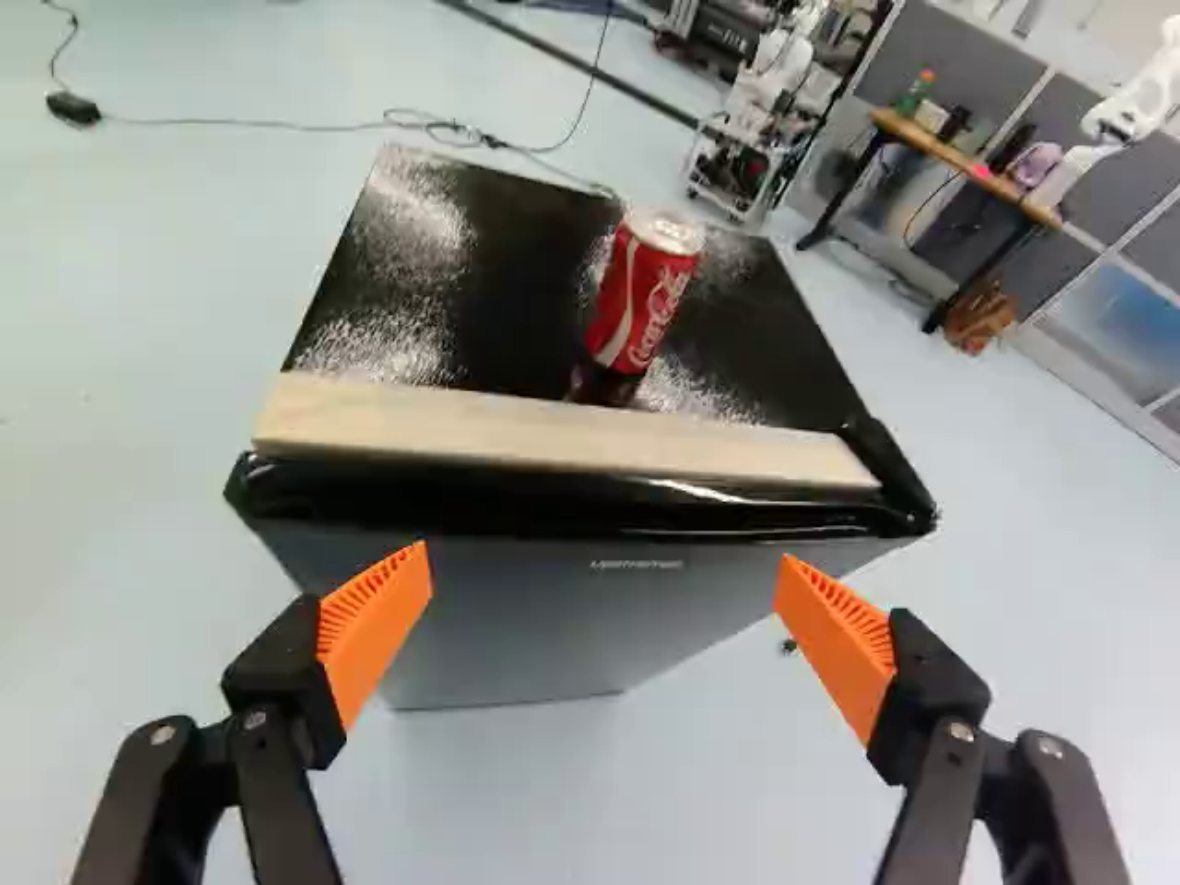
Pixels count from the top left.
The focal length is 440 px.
Quick check: width of the red drink can at x=640, y=301?
About 59 mm.
How far from the camera would you say the red drink can at x=640, y=301 is?
Around 299 mm.
I want to know how far the pale wooden strip at x=554, y=430 is from the camera.
Close to 308 mm.
